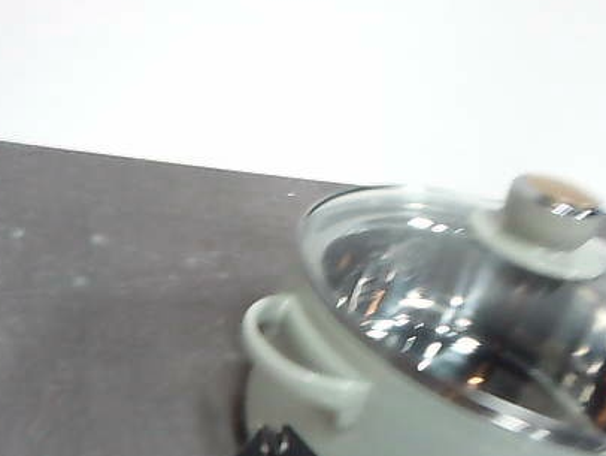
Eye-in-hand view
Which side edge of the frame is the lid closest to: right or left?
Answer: Right.
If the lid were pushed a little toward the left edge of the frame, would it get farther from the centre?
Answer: No.
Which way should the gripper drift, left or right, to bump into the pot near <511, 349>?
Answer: Right.
